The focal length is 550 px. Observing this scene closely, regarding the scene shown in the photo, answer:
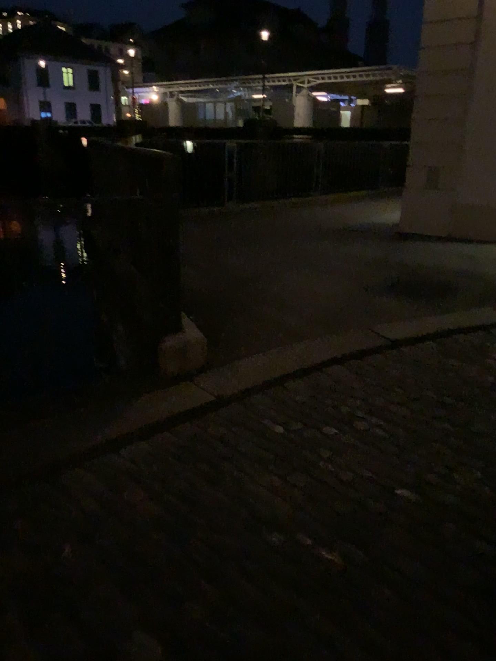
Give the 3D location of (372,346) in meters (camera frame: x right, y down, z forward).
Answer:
(0.83, 0.15, 3.61)

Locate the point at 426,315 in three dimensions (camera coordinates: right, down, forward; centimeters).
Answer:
(137, -6, 418)

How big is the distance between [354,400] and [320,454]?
58cm

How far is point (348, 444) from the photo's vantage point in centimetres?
252

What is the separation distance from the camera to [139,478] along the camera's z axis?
2279mm

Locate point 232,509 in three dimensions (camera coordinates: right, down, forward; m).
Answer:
(-0.05, 0.70, 2.06)

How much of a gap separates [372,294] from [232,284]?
3.98 ft

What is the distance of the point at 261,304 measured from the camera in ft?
14.2

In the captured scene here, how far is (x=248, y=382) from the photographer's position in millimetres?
3127

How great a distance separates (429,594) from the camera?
1.65m

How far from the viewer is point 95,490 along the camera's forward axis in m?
2.19

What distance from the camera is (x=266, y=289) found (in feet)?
15.4

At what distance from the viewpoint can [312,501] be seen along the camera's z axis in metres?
2.11

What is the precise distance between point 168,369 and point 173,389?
0.20 metres

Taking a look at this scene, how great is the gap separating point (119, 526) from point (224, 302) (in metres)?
2.57

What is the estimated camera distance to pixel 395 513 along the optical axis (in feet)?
6.63

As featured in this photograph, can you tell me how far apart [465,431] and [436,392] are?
1.39ft
